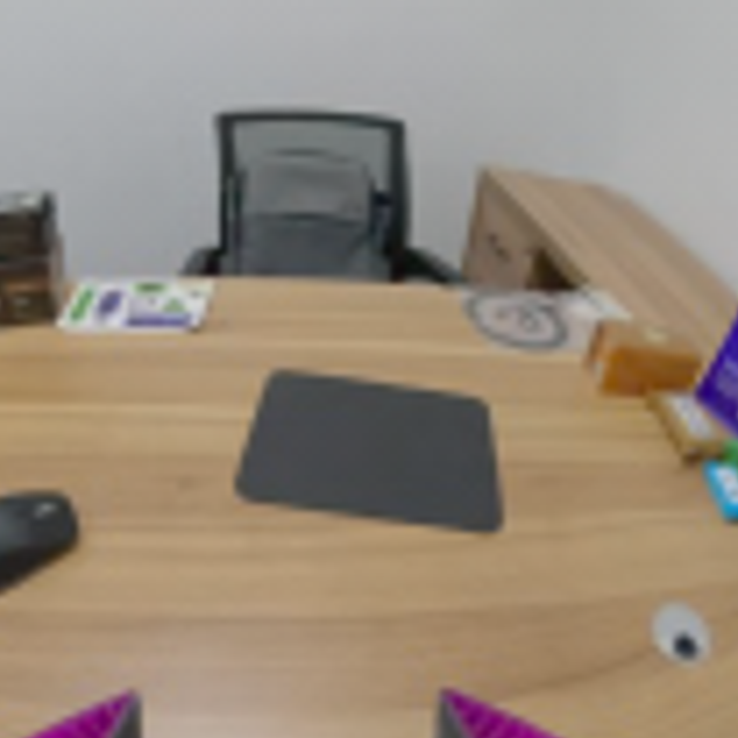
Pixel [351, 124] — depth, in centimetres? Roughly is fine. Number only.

135

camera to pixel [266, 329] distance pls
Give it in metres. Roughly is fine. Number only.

0.79

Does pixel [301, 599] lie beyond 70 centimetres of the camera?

no

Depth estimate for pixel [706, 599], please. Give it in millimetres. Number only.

528

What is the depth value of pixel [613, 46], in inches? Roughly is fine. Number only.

67

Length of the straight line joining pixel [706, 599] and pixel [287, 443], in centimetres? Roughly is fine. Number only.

46

